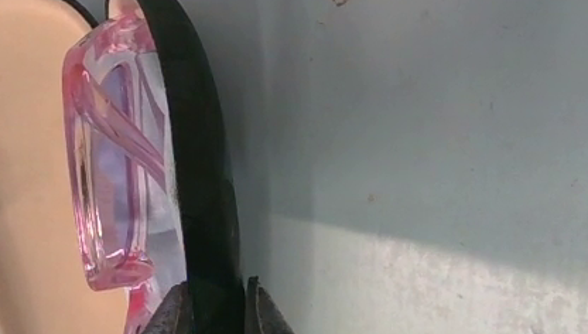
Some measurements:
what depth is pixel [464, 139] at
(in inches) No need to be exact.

5

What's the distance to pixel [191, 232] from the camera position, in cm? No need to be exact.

13

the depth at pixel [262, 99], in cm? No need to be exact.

16

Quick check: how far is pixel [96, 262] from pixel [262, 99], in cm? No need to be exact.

6

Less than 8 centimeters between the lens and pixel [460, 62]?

Nope

